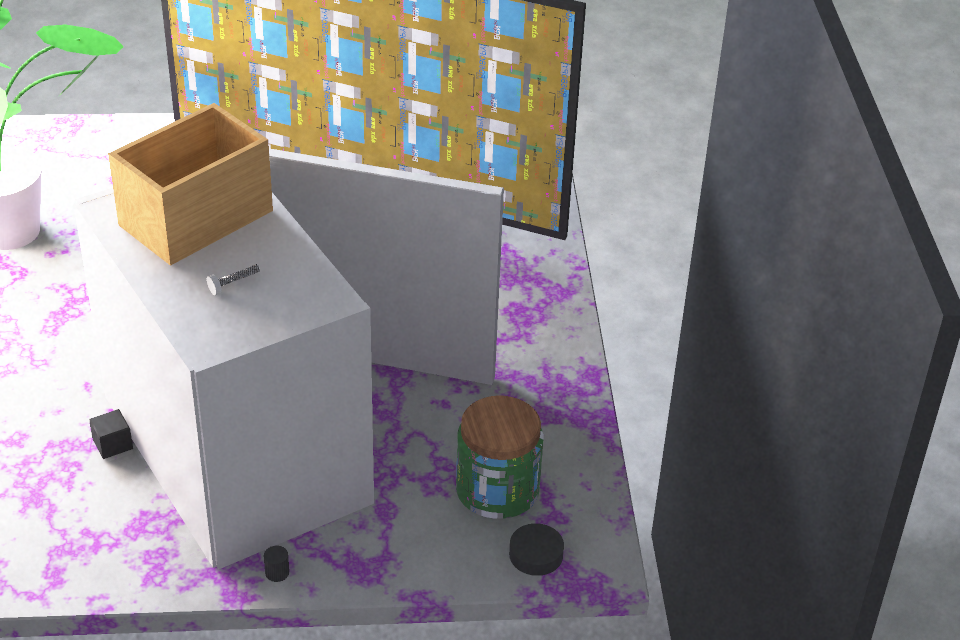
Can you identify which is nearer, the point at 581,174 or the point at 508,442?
the point at 508,442

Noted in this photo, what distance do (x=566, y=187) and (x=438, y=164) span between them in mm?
155

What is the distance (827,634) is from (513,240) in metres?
0.610

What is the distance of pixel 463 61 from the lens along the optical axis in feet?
6.043

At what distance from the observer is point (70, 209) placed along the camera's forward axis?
209.6 centimetres

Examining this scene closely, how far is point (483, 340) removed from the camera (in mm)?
1836

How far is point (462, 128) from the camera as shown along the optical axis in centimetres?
190.1

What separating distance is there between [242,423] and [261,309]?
0.353ft

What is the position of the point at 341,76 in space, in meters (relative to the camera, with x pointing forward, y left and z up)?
(1.916, 0.158, 0.277)

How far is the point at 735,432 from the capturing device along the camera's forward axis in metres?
2.231

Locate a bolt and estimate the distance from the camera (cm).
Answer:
[230,278], 157.3 cm

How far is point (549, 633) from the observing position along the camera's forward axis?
274.9 centimetres

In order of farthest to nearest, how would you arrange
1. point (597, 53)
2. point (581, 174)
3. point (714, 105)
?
point (597, 53) → point (581, 174) → point (714, 105)

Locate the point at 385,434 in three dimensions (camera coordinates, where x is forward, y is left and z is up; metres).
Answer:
(1.818, 0.102, -0.124)

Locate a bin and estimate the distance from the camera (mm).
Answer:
[198, 195], 1582 mm

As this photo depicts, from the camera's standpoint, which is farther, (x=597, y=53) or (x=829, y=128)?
(x=597, y=53)

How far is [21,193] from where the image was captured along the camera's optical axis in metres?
1.975

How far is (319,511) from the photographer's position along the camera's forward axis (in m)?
1.702

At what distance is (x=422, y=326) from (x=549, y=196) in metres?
0.218
